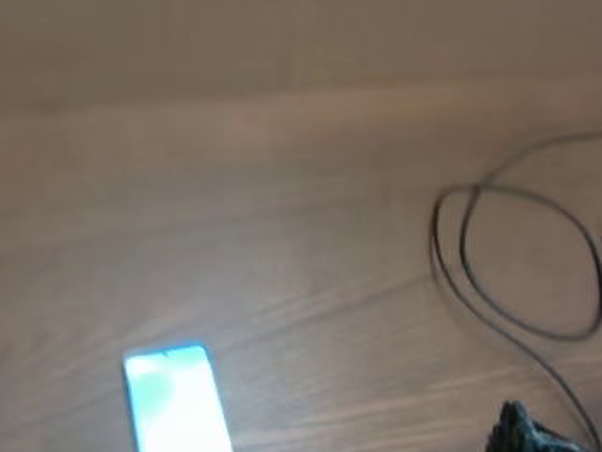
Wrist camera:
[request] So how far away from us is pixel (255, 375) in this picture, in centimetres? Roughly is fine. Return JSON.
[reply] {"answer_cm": 50}
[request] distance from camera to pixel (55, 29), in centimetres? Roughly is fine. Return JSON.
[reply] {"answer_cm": 51}
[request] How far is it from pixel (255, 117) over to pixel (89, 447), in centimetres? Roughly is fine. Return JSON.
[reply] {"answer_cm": 39}
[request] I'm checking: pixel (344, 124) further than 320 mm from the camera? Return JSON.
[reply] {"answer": true}
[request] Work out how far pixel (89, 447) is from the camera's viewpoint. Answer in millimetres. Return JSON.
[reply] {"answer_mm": 433}
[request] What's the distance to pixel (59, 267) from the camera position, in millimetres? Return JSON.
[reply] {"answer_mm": 497}
